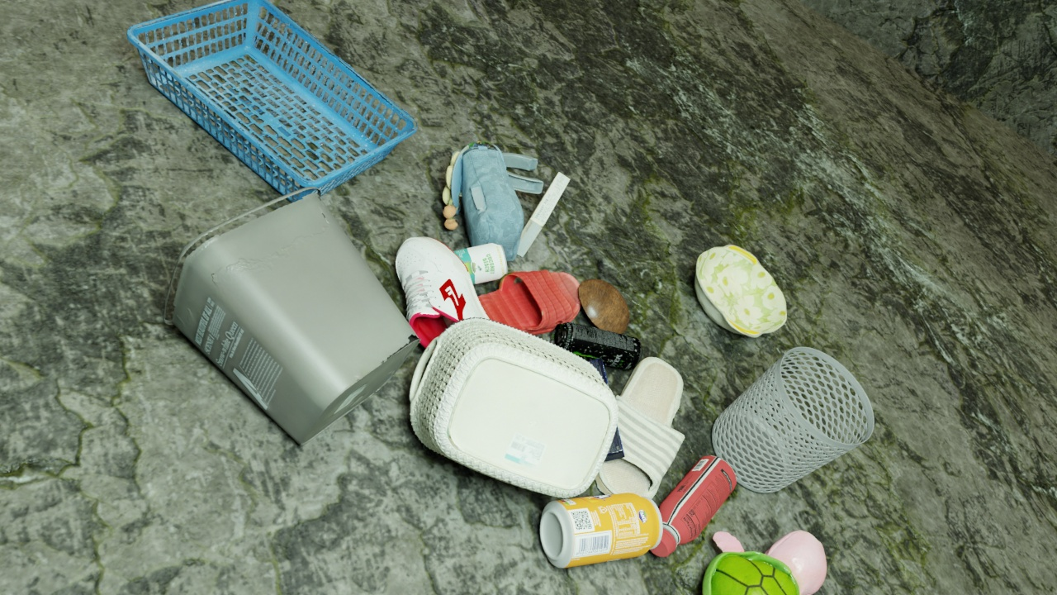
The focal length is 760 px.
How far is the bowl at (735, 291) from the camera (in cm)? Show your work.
Edges: (740, 247), (740, 334)
Physical size ≈ 15.7 cm
Size in pixels = 334 - 247 = 87 px
Depth = focal length * physical size / size in pixels = 760 * 15.7 / 87 = 137.1 cm
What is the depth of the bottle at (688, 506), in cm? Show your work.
Edges: (727, 463), (652, 553)
Physical size ≈ 16.0 cm
Size in pixels = sqrt((727 - 652)^2 + (553 - 463)^2) = 117 px
Depth = focal length * physical size / size in pixels = 760 * 16.0 / 117 = 103.9 cm
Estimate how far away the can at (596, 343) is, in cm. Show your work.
Edges: (552, 335), (640, 356)
Physical size ≈ 13.7 cm
Size in pixels = sqrt((640 - 552)^2 + (356 - 335)^2) = 90 px
Depth = focal length * physical size / size in pixels = 760 * 13.7 / 90 = 115.7 cm
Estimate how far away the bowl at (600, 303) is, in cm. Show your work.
Edges: (588, 279), (621, 333)
Physical size ≈ 10.3 cm
Size in pixels = sqrt((621 - 588)^2 + (333 - 279)^2) = 63 px
Depth = focal length * physical size / size in pixels = 760 * 10.3 / 63 = 124.3 cm
